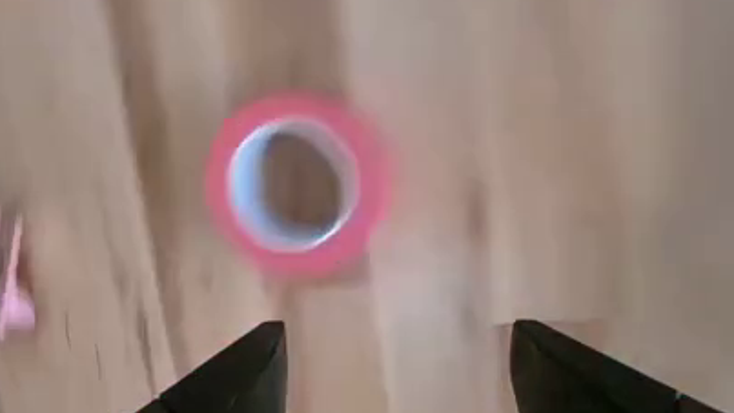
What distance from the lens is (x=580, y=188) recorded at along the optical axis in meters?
0.20

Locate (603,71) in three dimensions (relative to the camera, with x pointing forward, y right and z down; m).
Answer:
(0.197, 0.077, -0.044)

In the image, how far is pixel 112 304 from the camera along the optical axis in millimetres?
237

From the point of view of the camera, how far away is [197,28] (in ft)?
0.70

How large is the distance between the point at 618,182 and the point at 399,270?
81mm

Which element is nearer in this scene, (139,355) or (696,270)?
(696,270)

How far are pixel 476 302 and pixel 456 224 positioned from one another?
0.03m

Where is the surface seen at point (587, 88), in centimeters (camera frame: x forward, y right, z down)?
(19.8, 7.3, -3.9)

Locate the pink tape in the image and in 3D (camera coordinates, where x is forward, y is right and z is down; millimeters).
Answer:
[295, 184], at (218, -26, -8)

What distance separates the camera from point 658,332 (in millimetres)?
207

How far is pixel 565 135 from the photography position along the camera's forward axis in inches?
7.93

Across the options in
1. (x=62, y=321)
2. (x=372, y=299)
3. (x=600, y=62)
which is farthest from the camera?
(x=62, y=321)

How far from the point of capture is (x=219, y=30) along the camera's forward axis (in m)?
0.21

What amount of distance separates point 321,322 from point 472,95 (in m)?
0.10

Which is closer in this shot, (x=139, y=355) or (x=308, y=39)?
(x=308, y=39)

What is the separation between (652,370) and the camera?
0.21 m

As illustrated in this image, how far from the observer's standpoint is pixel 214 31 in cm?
21.3
